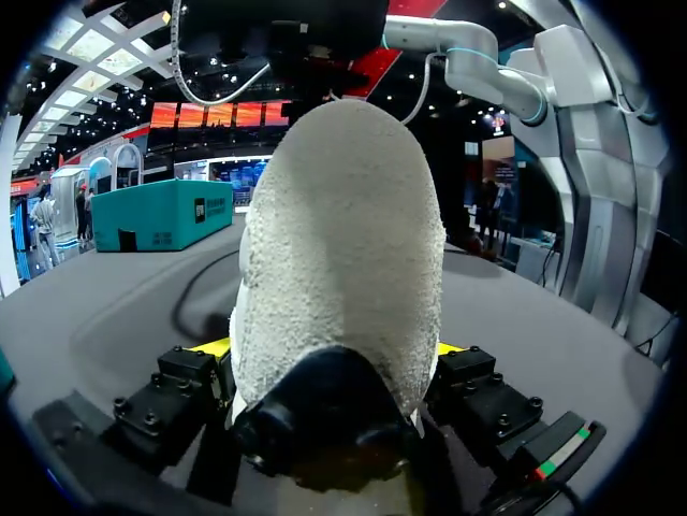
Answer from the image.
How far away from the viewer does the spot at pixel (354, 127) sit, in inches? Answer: 2.7 in from the camera.
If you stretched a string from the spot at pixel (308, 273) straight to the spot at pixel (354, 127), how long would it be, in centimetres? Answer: It's about 5.1 cm.
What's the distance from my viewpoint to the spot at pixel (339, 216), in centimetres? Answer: Its depth is about 6.7 cm.
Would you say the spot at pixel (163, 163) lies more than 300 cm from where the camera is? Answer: yes
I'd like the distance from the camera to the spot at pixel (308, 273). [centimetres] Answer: I'd estimate 6.5 cm.
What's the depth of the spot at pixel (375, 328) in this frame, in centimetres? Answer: That's 6.3 cm.
